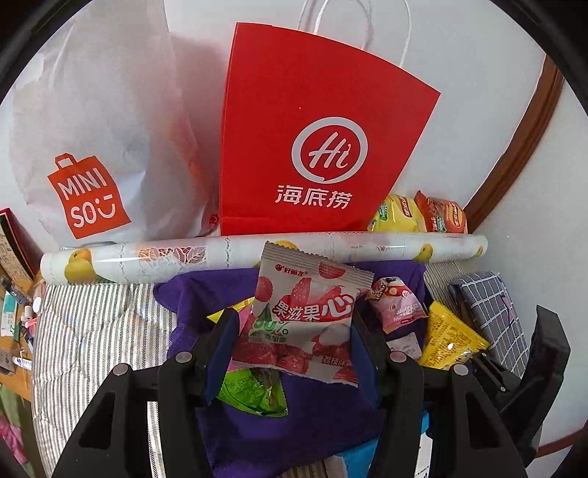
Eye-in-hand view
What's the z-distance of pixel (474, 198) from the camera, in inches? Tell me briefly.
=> From the viewpoint of this photo, pixel (474, 198) is 19.4 inches away.
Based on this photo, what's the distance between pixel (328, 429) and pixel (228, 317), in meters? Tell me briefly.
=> Measured in 3D, the distance from pixel (328, 429) to pixel (228, 317) is 0.178 meters.
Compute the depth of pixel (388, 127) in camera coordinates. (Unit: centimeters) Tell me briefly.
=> The distance between the lens and pixel (388, 127) is 19.7 centimeters.
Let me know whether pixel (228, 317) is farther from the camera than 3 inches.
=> yes
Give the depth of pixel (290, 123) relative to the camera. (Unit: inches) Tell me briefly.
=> Relative to the camera, pixel (290, 123) sits at a depth of 7.2 inches.
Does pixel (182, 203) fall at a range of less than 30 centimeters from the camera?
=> yes
